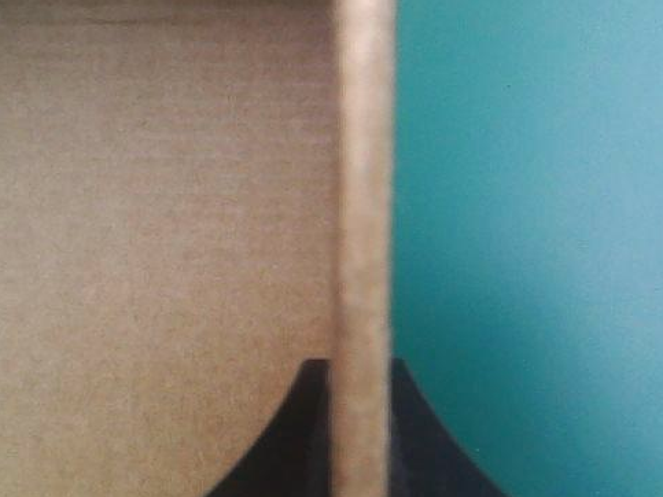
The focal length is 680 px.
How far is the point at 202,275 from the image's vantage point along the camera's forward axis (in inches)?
6.25

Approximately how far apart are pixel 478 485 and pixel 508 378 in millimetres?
199

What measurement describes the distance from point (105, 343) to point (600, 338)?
0.611 ft

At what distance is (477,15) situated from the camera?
12.55 inches

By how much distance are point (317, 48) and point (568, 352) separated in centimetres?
17.1

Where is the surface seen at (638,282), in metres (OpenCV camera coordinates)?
(0.119, 0.013, 0.261)

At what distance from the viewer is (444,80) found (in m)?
0.32

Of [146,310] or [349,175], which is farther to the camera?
[146,310]

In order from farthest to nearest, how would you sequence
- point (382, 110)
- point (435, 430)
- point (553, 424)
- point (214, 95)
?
point (553, 424) > point (214, 95) > point (435, 430) > point (382, 110)

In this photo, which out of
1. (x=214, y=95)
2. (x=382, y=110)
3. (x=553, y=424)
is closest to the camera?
(x=382, y=110)

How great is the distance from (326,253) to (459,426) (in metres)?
0.15

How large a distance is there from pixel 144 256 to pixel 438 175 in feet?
0.58

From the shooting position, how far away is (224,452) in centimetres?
16.5

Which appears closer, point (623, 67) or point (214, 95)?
point (214, 95)

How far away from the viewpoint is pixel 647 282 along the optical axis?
260 millimetres

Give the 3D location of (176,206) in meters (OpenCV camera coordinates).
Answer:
(-0.036, -0.010, 0.157)

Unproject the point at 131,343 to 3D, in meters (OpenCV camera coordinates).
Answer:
(-0.047, 0.022, 0.161)

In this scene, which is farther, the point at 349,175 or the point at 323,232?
the point at 323,232

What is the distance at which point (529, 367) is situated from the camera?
269mm

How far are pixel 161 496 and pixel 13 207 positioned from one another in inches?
2.99

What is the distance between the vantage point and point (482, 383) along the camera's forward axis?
0.900 ft

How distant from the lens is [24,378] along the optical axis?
16.2 centimetres

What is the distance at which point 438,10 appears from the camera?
12.90 inches
